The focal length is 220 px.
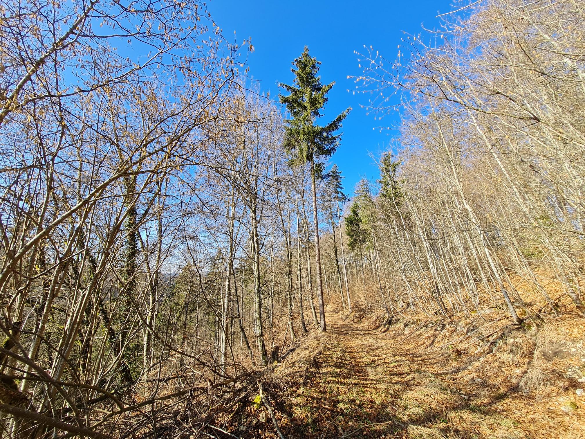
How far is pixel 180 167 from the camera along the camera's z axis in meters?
2.42

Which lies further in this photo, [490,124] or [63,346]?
[490,124]

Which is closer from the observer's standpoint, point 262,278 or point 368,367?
point 368,367

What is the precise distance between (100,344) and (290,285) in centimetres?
541

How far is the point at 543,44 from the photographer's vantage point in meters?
3.12

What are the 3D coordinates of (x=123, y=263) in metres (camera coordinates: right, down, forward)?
(-2.23, 0.58, 2.85)

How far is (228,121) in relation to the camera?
3.64 m

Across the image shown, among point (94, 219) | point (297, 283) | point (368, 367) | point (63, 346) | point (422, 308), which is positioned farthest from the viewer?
point (297, 283)

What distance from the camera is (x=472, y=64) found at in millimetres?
3385

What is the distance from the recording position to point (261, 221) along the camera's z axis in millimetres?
7898

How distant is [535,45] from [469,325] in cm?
720

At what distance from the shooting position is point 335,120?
11.4 m

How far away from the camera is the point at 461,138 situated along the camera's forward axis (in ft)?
21.1

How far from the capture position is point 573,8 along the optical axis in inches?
106

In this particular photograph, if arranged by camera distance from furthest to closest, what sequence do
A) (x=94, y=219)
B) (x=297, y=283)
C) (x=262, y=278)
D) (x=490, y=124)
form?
(x=297, y=283) → (x=262, y=278) → (x=490, y=124) → (x=94, y=219)

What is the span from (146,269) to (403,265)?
11.4 m

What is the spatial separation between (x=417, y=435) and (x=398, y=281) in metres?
9.28

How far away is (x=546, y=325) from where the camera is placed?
4.68 metres

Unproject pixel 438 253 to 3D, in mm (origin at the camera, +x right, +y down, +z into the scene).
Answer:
(6392, 1469, 9469)

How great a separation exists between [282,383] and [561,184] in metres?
5.76

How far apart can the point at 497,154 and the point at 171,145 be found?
751 centimetres

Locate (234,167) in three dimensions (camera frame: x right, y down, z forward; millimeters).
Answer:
(-1296, -1172, 4859)
